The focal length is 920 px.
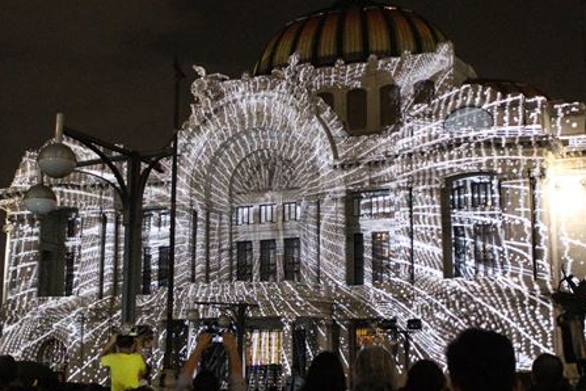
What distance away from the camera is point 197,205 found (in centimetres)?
4816

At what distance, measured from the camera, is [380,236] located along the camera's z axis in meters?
44.9

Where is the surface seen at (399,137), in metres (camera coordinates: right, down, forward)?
(5.11, -2.81, 43.97)

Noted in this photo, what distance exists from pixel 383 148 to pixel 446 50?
7163mm

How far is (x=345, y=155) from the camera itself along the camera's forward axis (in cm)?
4518

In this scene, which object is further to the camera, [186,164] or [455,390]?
[186,164]

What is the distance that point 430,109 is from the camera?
4317 centimetres

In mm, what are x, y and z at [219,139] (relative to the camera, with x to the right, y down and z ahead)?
(-3844, -2919, 48041)

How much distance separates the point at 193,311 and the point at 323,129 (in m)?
10.9

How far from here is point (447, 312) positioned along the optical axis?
41202mm

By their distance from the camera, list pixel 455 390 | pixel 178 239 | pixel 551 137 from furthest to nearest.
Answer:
1. pixel 178 239
2. pixel 551 137
3. pixel 455 390

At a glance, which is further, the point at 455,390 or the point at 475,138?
the point at 475,138

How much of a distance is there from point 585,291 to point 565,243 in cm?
2029

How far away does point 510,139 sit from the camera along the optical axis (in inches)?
1610

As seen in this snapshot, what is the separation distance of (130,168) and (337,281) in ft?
93.9

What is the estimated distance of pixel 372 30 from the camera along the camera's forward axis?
179 ft

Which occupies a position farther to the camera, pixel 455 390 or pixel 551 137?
pixel 551 137

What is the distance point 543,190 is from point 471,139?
3.96 metres

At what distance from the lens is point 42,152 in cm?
1456

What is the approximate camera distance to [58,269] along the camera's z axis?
53.5m

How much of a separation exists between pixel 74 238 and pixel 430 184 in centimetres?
2215

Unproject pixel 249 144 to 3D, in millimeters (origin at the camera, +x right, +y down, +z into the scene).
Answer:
(-2286, -2669, 48451)

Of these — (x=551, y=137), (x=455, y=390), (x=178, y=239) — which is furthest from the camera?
(x=178, y=239)
